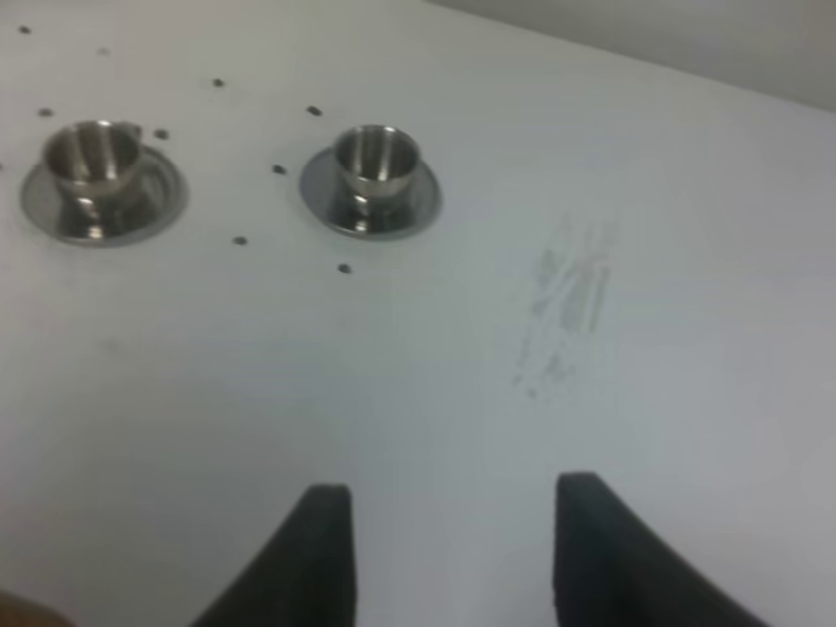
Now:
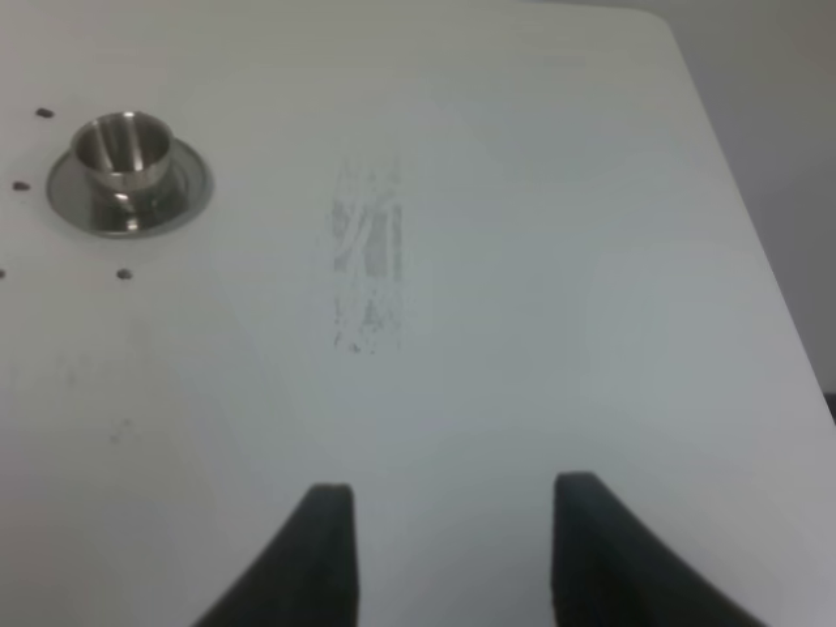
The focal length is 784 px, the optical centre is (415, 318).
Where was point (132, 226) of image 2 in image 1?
[361, 228]
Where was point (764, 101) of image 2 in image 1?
out of view
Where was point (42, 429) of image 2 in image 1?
[245, 382]
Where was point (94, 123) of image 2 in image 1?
[358, 129]
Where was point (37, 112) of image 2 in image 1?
[307, 109]
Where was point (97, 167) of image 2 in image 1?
[348, 169]
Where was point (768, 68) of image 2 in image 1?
out of view
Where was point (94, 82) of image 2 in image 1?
[362, 94]
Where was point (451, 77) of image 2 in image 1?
[691, 159]
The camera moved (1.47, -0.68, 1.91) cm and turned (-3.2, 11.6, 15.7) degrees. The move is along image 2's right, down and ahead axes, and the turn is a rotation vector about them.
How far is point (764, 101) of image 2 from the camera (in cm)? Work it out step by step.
In image 1: out of view, so can't triangulate
Depth: about 74.2 cm
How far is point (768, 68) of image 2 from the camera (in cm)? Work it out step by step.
In image 1: out of view, so can't triangulate
Depth: about 71.9 cm
